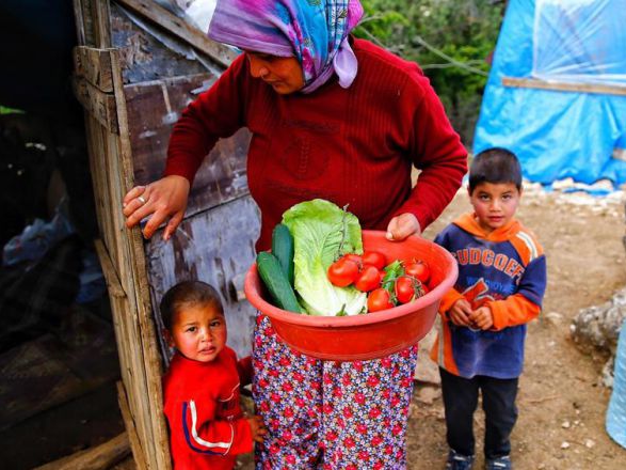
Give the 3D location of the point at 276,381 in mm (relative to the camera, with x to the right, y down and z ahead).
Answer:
(-135, 556, 2391)

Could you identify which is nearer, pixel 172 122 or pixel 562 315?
pixel 172 122

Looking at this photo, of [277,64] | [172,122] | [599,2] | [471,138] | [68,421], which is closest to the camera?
[277,64]

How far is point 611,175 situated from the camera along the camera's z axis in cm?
893

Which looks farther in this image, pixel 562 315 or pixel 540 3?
pixel 540 3

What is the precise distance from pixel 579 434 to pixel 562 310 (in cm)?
163

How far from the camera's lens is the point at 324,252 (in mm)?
2096

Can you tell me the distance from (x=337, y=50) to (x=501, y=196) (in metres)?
1.03

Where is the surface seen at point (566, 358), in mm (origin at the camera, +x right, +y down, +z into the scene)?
(1798, 874, 4304)

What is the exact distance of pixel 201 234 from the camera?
3.44m

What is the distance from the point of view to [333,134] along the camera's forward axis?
212 centimetres

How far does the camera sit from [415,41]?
11861 mm

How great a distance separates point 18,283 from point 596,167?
7.66 meters

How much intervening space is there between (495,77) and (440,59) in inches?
97.3

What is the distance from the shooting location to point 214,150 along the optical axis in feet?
11.6

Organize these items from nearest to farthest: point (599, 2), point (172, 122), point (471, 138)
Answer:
point (172, 122), point (599, 2), point (471, 138)

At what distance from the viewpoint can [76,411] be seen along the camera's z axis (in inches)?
166

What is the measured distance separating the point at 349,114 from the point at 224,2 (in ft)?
1.72

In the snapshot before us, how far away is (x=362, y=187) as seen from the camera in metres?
2.18

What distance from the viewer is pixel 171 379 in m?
2.52

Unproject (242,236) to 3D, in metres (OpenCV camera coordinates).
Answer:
(-0.41, 0.01, 3.74)

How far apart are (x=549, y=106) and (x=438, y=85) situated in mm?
3309
